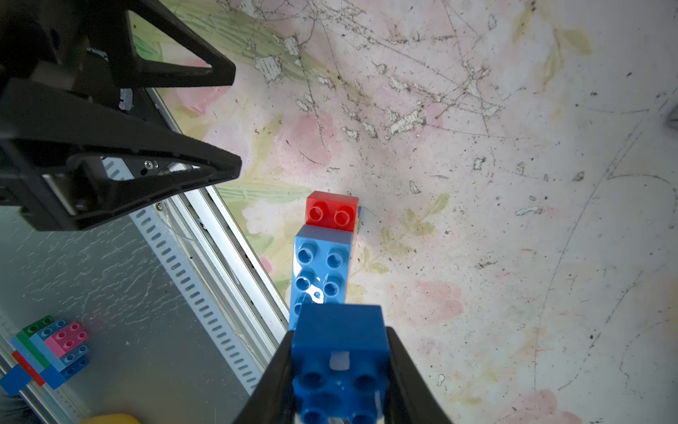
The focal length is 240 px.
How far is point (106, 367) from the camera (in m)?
0.39
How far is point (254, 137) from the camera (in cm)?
26.2
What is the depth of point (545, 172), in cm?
22.4
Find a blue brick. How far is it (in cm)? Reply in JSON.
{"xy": [340, 342], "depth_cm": 7.8}
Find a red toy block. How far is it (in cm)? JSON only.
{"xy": [330, 209], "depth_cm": 14.7}
